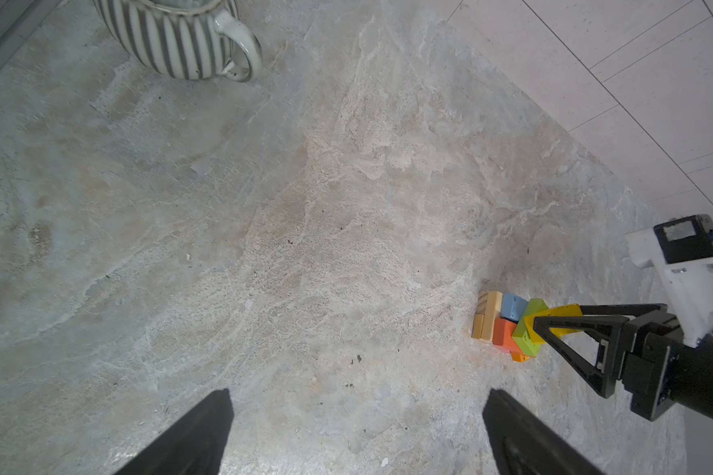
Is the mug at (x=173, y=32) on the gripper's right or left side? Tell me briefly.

I'm going with left.

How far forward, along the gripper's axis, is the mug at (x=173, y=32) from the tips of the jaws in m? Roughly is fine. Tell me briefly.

Estimated 0.19 m.

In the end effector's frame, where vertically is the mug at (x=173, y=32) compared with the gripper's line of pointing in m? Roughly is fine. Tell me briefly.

About 0.13 m up.

